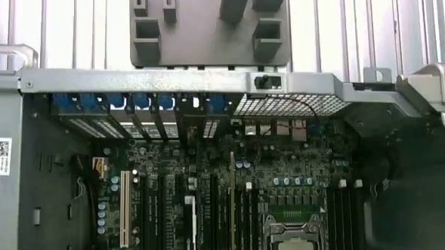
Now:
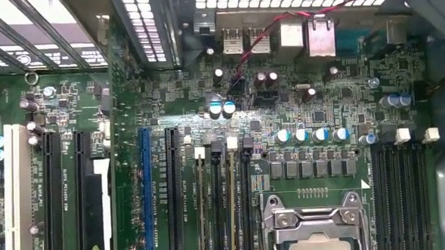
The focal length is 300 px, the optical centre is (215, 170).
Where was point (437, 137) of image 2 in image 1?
[361, 185]
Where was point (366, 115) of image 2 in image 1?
[324, 169]
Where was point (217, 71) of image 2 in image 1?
[241, 144]
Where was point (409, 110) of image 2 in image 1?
[348, 168]
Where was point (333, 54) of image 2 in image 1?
[305, 139]
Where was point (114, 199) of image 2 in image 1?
[198, 215]
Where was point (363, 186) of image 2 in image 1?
[321, 211]
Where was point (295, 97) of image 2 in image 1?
[284, 158]
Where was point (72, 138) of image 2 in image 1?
[156, 179]
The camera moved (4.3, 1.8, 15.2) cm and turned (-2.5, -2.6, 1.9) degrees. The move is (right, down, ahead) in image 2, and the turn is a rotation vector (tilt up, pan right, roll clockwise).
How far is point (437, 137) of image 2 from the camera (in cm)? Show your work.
Same point in image 1: (361, 185)
Lens distortion: small
Without the rotation = (361, 185) rotated by (2.5, 2.6, -1.9) degrees = (378, 167)
Disparity in x = 378 - 437 = -59 px
Pixels from centre = 378 - 215 = 163 px
Depth = (focal length × move right - pixels from centre × move ahead) / disparity = (300 × 4.3 - 163 × 15.2) / (-59) = (1290 - 2477.6) / (-59) = -1187.6 / (-59) = 20.1 cm
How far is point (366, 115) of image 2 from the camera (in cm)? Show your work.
Same point in image 1: (324, 169)
Lens distortion: small
Without the rotation = (324, 169) rotated by (2.5, 2.6, -1.9) degrees = (340, 152)
Disparity in y = 152 - 115 = 37 px
Pixels from centre = 152 - 170 = -18 px
Depth = (focal length × move down - pixels from centre × move ahead) / disparity = (300 × 1.8 - (-18) × 15.2) / 37 = (540 - (-273.6)) / 37 = 813.6 / 37 = 22.0 cm
